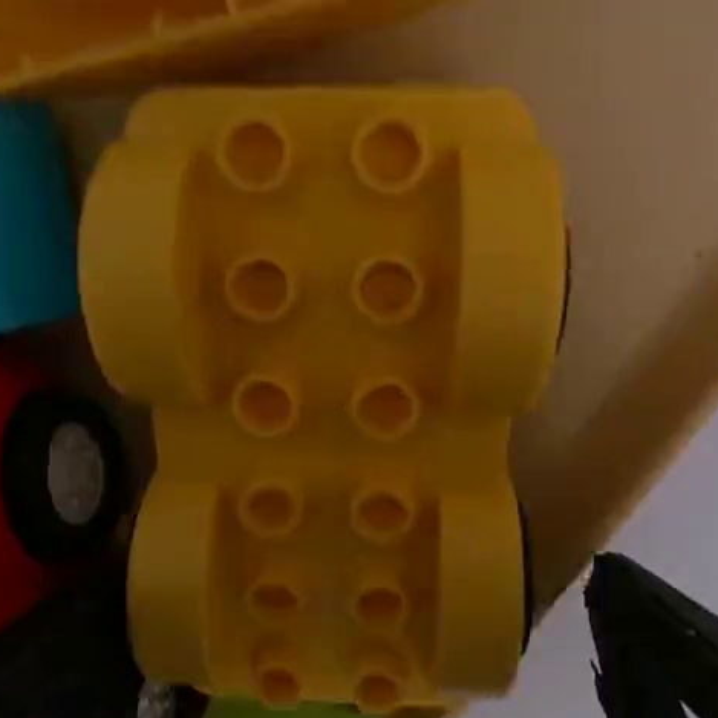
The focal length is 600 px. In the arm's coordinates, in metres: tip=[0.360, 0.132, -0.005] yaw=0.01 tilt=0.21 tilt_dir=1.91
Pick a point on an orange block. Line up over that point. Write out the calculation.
Orange block: pixel (163, 32)
Spot straight below the gripper: (362, 590)
Offset right in the image ≈ -0.022 m
Offset up in the image ≈ 0.079 m
Image right, in the arm's axes = (cos(yaw), sin(yaw)) = (cos(0.01), sin(0.01)) = (1.000, 0.010)
Image up, in the arm's axes = (-sin(yaw), cos(yaw)) = (-0.010, 1.000)
Move = offset right × image right + offset up × image up = -0.022 × (1.000, 0.010) + 0.079 × (-0.010, 1.000) = (-0.023, 0.079) m
New position = tip + move = (0.360, 0.132) + (-0.023, 0.079) = (0.337, 0.211) m
Distance to move = √((-0.023)² + 0.079²) = 0.082 m
Already lined up (within 0.02 m)? 0.082 ≥ 0.02, so no
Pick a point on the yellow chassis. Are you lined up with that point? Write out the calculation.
Yellow chassis: pixel (329, 446)
Spot straight below the gripper: (362, 590)
Offset right in the image ≈ -0.003 m
Offset up in the image ≈ 0.028 m
Image right, in the arm's axes = (cos(yaw), sin(yaw)) = (cos(0.01), sin(0.01)) = (1.000, 0.010)
Image up, in the arm's axes = (-sin(yaw), cos(yaw)) = (-0.010, 1.000)
Move = offset right × image right + offset up × image up = -0.003 × (1.000, 0.010) + 0.028 × (-0.010, 1.000) = (-0.003, 0.028) m
New position = tip + move = (0.360, 0.132) + (-0.003, 0.028) = (0.357, 0.160) m
Distance to move = √((-0.003)² + 0.028²) = 0.028 m
Lined up (within 0.02 m)? 0.028 ≥ 0.02, so no
